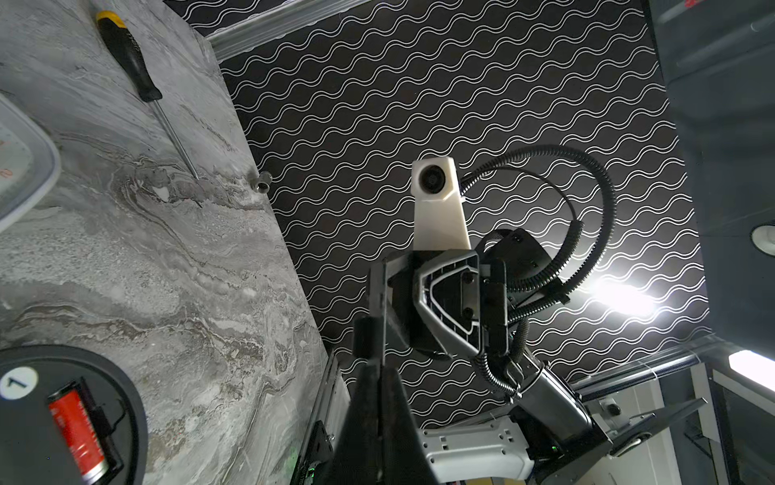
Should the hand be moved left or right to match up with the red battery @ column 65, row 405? left
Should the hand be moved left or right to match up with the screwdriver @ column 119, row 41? left
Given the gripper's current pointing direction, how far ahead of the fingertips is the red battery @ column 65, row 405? roughly 2.6 centimeters
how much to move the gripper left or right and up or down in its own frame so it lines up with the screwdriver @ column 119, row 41 left: 29.6 centimeters / up: 12.8 centimeters
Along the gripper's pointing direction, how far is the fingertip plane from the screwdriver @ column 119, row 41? roughly 29.9 centimeters
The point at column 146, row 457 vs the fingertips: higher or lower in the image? lower
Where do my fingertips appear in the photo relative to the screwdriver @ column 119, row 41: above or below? below
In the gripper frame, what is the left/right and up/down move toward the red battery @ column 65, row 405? left: 16.6 centimeters / down: 5.4 centimeters
